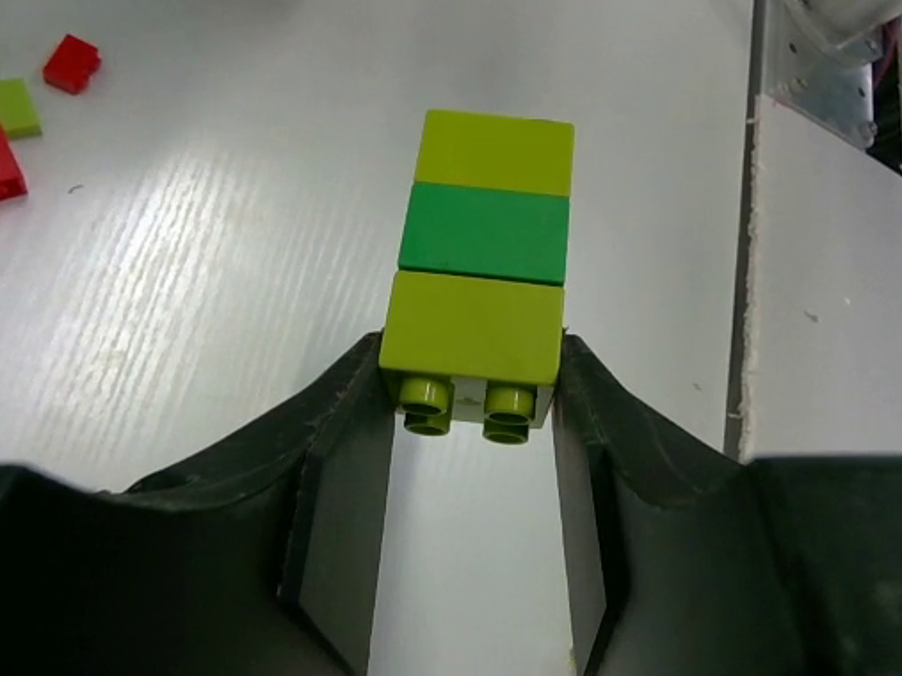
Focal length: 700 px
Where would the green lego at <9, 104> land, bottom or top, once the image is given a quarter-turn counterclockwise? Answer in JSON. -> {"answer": "bottom"}
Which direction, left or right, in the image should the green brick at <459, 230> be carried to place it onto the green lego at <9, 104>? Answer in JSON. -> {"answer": "left"}
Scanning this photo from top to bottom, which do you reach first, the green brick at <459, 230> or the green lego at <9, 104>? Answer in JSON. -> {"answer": "the green lego"}
